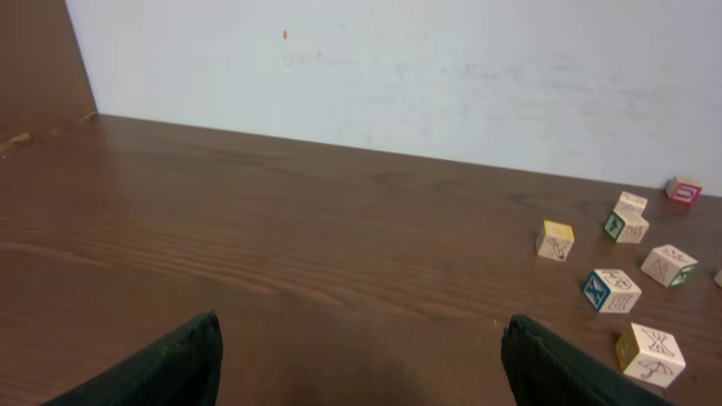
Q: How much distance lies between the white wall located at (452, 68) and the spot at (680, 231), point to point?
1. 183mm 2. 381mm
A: 2
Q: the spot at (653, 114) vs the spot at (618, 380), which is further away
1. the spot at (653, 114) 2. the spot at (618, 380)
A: 1
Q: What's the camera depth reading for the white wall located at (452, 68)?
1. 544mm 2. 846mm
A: 1
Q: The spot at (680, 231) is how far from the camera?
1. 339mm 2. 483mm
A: 2
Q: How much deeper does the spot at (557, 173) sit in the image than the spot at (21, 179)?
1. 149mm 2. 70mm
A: 1
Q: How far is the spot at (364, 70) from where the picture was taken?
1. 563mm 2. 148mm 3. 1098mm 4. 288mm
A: 1
